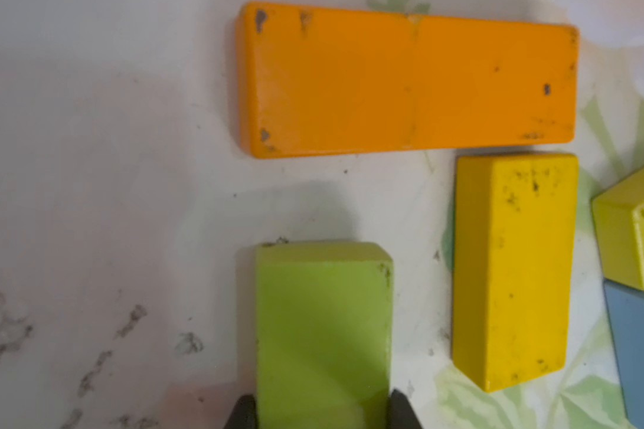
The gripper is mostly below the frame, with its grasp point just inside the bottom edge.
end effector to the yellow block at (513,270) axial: 2.3cm.
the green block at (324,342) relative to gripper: Left by 0.0cm, up by 2.3cm, forward by 0.0cm.
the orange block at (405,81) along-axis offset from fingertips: 2.6cm.
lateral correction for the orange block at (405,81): Right.
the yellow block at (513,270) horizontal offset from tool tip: Right by 5.0cm.
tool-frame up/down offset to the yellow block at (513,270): Up by 2.4cm.
